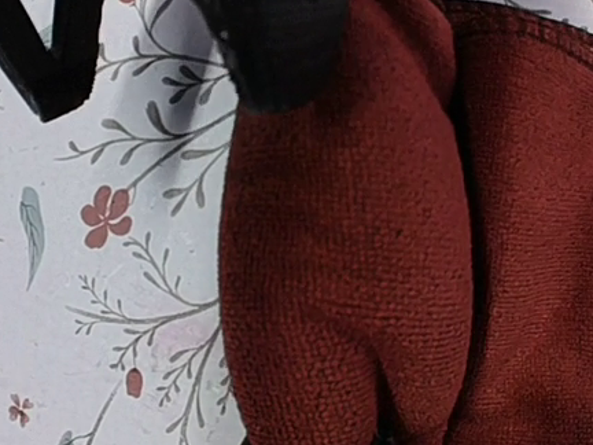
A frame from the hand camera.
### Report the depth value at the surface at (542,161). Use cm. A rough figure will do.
10 centimeters.

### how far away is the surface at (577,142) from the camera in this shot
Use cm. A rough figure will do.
11 centimeters.

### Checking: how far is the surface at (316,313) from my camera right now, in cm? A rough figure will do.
7 centimeters.

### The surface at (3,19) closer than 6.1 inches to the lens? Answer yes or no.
Yes.

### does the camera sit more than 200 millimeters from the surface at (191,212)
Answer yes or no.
No.

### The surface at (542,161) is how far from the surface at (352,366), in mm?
70 millimeters.

